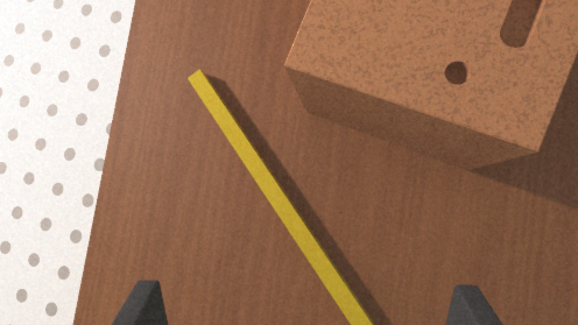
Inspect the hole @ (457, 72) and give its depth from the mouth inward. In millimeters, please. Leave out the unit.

5

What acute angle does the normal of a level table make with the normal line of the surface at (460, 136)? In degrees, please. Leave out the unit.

90

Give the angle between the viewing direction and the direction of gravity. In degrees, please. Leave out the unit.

12

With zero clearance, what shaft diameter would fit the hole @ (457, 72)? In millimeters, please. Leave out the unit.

7

